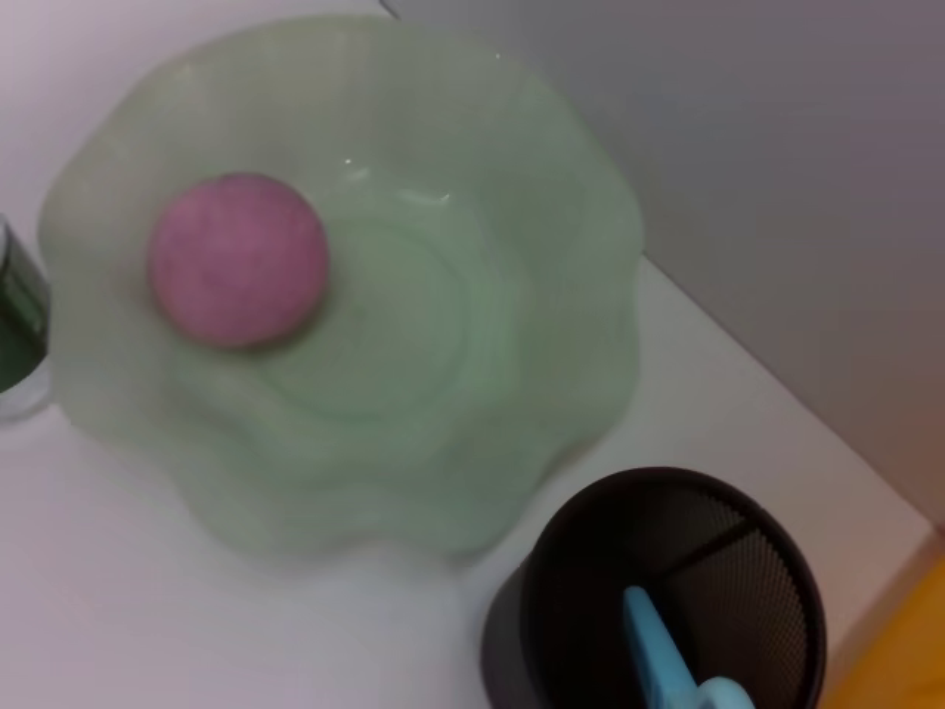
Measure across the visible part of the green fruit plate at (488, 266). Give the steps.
Real size: about 20.6 cm
Opposite edges: (51, 278), (635, 293)
Size in the image = sqrt((635 - 51)^2 + (293 - 278)^2) = 584 px
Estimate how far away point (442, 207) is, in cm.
38.9
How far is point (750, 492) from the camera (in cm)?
36.2
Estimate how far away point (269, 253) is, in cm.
31.7
